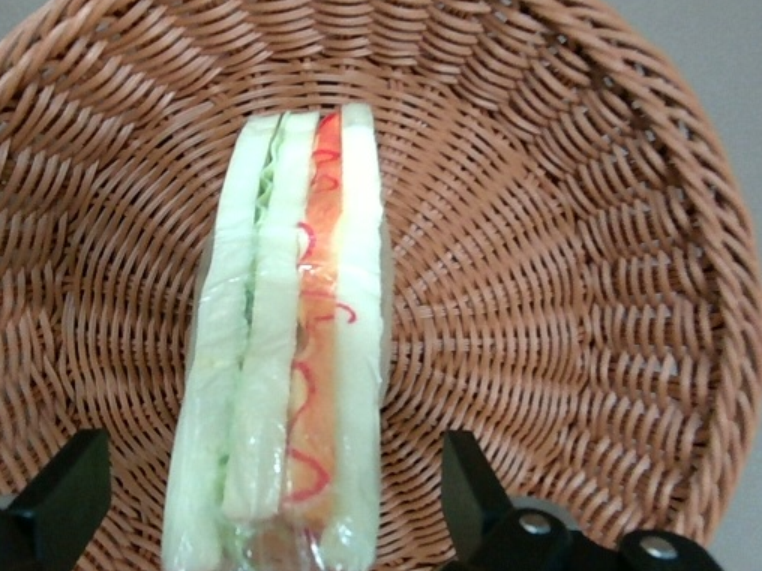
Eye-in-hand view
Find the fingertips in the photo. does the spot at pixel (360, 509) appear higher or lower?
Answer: lower
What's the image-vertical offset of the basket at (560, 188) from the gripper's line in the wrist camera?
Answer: up: 6.7 centimetres
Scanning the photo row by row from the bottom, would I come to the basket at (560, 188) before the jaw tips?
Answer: no
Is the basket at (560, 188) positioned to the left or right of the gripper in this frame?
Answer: right
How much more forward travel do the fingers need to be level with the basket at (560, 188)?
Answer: roughly 7.6 centimetres
